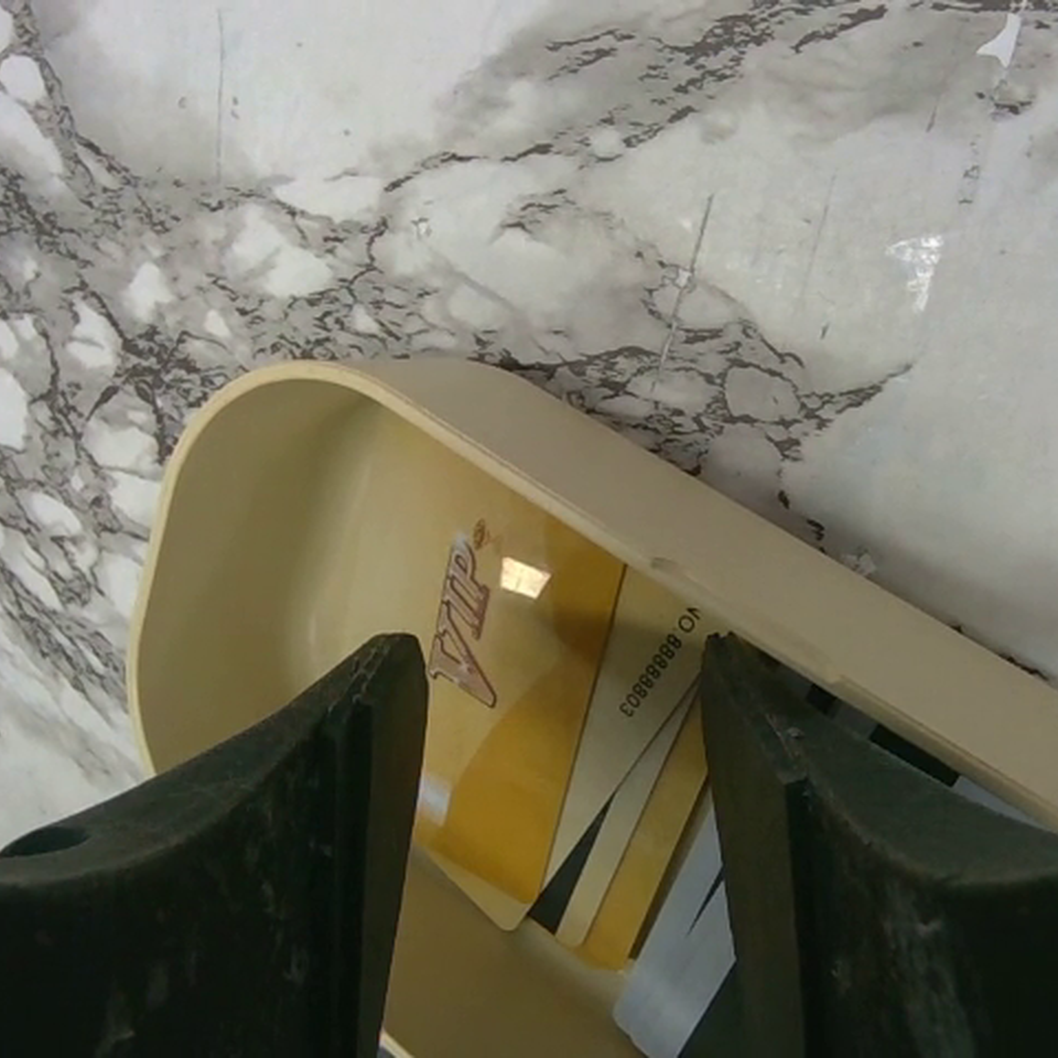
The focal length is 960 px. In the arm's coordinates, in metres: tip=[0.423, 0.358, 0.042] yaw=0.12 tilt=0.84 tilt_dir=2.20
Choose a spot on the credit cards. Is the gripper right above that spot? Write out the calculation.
Credit cards: pixel (534, 728)
Where the gripper would land: (599, 637)
Gap right in the picture ~ -0.013 m
Gap up in the picture ~ -0.019 m
Picture right, in the arm's axes = (cos(yaw), sin(yaw)) = (cos(0.12), sin(0.12)) = (0.993, 0.120)
Picture up, in the arm's axes = (-sin(yaw), cos(yaw)) = (-0.120, 0.993)
Move = gap right * picture right + gap up * picture up = -0.013 * (0.993, 0.120) + (-0.019) * (-0.120, 0.993) = (-0.011, -0.020) m
New position = tip + move = (0.423, 0.358) + (-0.011, -0.020) = (0.412, 0.338) m
Distance to move = sqrt((-0.011)**2 + (-0.020)**2) = 0.023 m
Lined up (within 0.02 m)? 0.023 >= 0.02, so no
